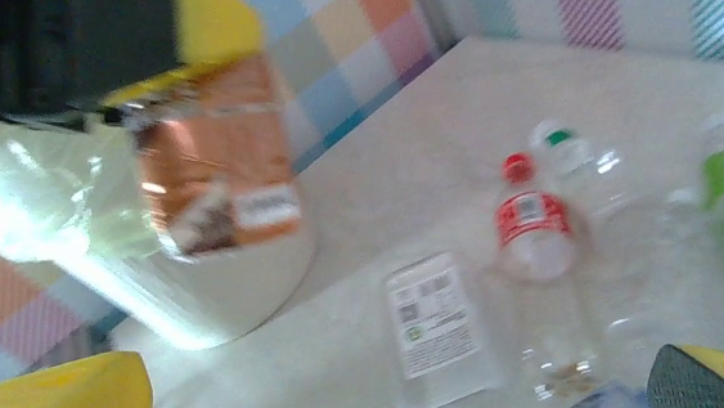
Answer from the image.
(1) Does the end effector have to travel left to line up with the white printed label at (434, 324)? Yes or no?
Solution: No.
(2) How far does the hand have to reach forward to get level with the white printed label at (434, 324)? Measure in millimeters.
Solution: 234 millimeters.
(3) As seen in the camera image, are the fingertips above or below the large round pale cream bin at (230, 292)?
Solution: Below.
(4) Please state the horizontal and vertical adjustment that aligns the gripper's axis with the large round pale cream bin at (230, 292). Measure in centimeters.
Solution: Left by 16 centimeters and down by 24 centimeters.
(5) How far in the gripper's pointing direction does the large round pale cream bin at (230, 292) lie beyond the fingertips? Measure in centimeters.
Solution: 33 centimeters.
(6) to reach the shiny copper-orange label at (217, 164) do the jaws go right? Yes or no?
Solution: No.
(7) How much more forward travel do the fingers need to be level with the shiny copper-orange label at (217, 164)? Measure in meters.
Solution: 0.11 meters.
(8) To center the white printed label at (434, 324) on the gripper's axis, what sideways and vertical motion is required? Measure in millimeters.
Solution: Right by 30 millimeters and down by 196 millimeters.
